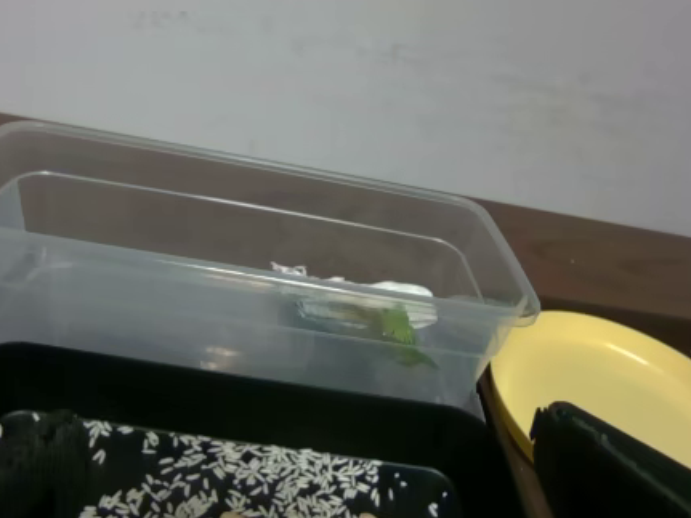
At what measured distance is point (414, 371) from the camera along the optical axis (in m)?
0.28

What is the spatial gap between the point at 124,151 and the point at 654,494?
1.092 feet

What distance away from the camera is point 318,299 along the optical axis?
9.61 inches

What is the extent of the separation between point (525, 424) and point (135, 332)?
23.7 cm

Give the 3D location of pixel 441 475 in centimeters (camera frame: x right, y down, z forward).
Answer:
(5.1, 11.6, 28.5)

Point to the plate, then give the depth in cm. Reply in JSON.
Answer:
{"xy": [640, 379], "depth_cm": 39.7}

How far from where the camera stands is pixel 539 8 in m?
0.52

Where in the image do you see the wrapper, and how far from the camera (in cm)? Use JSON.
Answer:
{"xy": [375, 313], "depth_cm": 25.2}

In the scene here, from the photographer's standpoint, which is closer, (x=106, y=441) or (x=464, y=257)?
(x=106, y=441)

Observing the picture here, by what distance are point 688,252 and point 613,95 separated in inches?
8.30

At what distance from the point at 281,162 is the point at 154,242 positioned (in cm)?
26.3

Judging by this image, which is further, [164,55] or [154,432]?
[164,55]

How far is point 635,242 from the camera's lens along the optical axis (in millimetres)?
623

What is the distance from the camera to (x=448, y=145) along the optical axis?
59.4 centimetres

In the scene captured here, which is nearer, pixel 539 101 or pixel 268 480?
pixel 268 480

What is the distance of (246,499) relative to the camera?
9.78 inches

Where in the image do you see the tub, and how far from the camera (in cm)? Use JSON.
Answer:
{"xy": [209, 265], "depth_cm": 23.5}

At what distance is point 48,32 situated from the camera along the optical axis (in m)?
0.51

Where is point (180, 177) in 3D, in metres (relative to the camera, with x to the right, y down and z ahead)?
(-0.111, -0.055, 0.339)

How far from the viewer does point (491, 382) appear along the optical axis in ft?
1.12

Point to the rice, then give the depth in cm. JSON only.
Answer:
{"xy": [230, 451], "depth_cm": 26.8}
